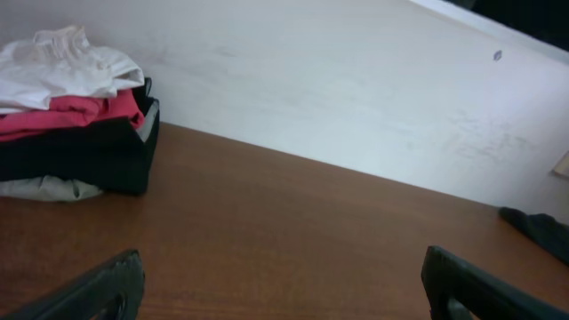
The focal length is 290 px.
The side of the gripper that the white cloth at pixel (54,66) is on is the left.
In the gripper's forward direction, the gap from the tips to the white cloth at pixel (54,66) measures 31.3 cm.
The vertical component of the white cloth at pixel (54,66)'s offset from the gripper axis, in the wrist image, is 2.0 cm up.
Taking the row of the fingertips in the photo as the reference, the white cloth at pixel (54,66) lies above it.
